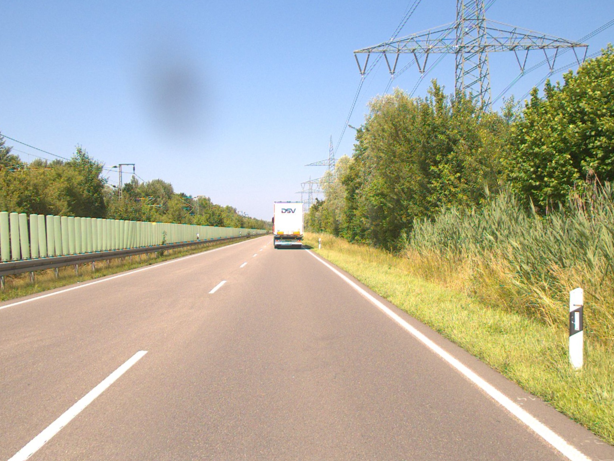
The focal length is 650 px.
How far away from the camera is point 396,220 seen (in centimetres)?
3971

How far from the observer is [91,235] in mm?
23835

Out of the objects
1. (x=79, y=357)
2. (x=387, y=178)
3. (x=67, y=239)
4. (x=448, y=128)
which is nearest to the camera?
(x=79, y=357)

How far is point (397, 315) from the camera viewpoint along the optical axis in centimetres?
1176

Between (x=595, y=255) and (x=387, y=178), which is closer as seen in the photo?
(x=595, y=255)

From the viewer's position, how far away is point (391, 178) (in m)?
39.4

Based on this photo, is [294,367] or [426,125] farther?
[426,125]

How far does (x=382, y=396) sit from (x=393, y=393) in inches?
5.3

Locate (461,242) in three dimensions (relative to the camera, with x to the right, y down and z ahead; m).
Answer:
(4.00, 0.30, 16.87)

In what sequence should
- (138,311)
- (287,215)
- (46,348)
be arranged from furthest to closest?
(287,215)
(138,311)
(46,348)

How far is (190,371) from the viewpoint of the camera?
700 centimetres

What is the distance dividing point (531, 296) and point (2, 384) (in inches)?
313

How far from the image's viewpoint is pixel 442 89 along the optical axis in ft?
108

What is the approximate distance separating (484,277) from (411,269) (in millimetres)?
8323

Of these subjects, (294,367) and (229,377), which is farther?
(294,367)

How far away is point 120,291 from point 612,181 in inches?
500

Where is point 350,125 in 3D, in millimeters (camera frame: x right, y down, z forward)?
(3382, -7744, 50371)

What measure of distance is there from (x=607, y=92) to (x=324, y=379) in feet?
43.6

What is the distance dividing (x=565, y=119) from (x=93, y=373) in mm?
14408

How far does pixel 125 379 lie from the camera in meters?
6.57

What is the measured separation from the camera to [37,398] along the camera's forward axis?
5.86m

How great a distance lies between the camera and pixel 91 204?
3296 centimetres

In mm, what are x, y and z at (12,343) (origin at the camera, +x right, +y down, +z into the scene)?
(-4076, 1494, 8928)
